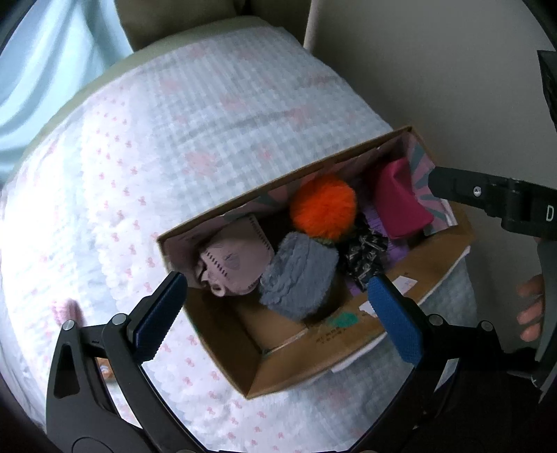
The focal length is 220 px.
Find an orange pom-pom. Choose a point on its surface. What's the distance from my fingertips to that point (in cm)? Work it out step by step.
Where the fingertips would meet: pixel (277, 270), depth ≈ 13.1 cm
Orange pom-pom: pixel (323, 205), depth ≈ 21.4 cm
Ahead = object depth − fingertip depth = 21.4 − 13.1 = 8.3 cm
Right of the fingertips ≈ 4.7 cm
Down from the fingertips ≈ -4.4 cm
Total distance = √(ahead² + right² + down²) = √(8.3² + 4.7² + (-4.4)²) = 10.5 cm
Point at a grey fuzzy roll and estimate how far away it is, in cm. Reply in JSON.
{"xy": [295, 285], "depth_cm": 19.9}
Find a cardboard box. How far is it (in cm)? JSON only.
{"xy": [265, 353], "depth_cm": 22.8}
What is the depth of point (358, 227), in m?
0.244
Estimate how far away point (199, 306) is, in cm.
17.7
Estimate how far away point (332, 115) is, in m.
0.327
